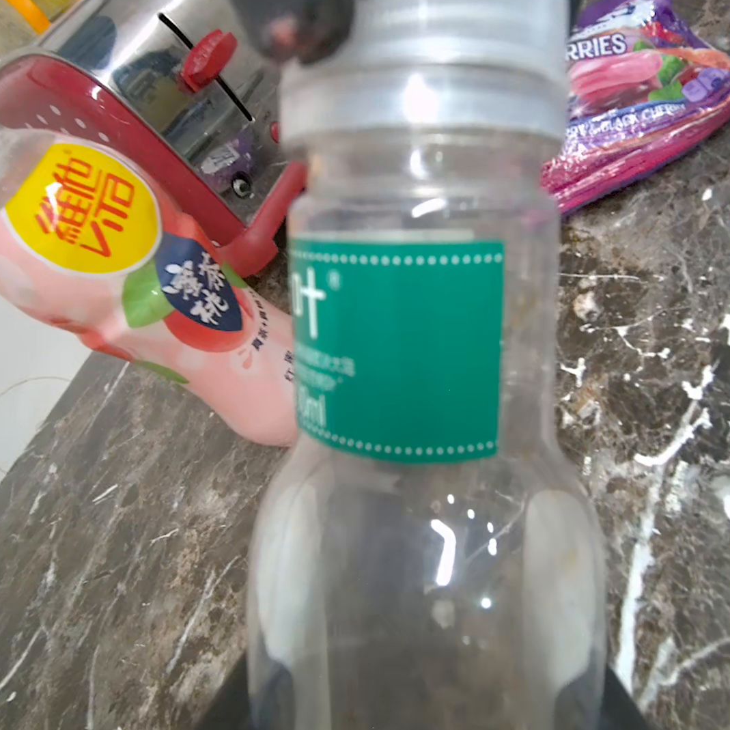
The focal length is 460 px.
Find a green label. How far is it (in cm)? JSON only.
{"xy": [397, 310], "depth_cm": 5.6}
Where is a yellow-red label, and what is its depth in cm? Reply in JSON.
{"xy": [83, 207], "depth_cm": 15.9}
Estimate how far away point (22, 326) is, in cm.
49.0
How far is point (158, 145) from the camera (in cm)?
31.2
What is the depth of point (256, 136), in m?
0.36
